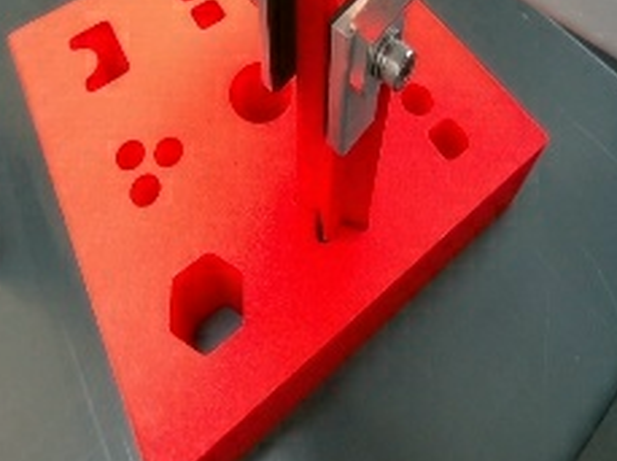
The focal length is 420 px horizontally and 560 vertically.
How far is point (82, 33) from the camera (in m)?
0.26
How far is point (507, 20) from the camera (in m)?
0.33
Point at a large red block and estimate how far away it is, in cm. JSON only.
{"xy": [308, 351], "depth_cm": 17.4}
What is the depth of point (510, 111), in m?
0.23
